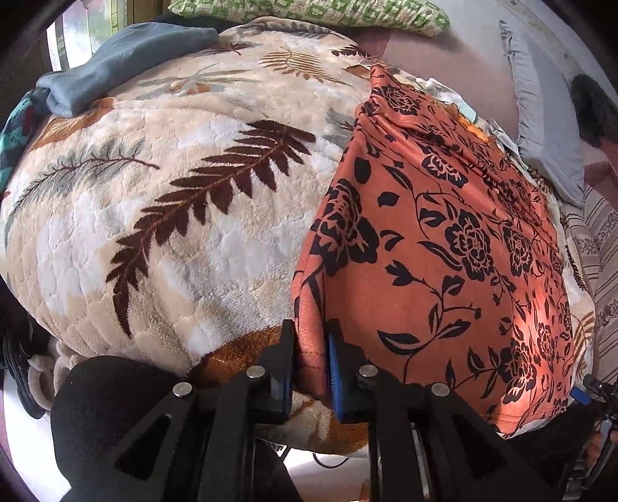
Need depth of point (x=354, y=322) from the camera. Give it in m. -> Around 0.134 m.
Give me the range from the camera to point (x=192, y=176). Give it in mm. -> Around 148 mm.
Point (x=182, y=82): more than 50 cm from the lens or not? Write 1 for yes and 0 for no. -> 0
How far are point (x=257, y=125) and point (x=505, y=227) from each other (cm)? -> Around 30.2 cm.
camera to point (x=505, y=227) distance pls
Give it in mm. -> Around 216 mm.
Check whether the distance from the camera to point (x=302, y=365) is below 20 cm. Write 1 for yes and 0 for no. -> 1
